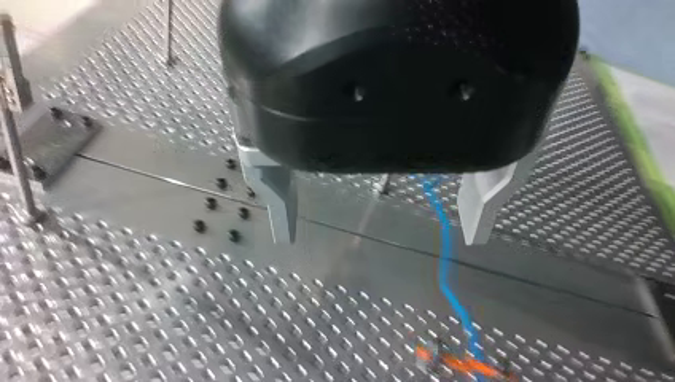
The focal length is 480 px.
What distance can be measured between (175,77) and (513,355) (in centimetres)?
46.6

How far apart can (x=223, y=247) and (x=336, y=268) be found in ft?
0.324

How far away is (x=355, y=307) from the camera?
0.399 meters

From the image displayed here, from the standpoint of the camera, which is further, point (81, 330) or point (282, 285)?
point (282, 285)

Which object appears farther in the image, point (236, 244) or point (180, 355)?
point (236, 244)

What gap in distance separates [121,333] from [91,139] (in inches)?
8.50

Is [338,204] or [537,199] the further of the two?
[537,199]

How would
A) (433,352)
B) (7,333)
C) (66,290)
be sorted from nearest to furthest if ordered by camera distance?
(7,333) → (66,290) → (433,352)

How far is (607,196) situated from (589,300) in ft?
0.678

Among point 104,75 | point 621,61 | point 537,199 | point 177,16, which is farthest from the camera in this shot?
point 621,61

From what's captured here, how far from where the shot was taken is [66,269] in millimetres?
358

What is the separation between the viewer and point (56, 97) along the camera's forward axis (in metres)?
0.490

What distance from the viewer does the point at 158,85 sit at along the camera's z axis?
550 mm

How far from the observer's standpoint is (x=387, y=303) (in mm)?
414

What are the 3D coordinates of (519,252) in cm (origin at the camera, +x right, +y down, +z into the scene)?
(18.5, 5.3, 50.4)

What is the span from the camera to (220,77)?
0.596 metres

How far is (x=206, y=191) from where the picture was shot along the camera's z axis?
452 millimetres

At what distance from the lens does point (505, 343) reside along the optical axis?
41.2 centimetres

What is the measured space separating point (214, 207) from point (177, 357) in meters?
0.148

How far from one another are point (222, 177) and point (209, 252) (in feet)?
0.306

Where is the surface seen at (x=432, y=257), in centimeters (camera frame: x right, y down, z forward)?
(8.7, 5.4, 46.6)

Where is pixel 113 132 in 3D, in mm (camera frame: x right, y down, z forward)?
(-223, -67, 476)

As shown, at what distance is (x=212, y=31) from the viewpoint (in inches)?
26.47
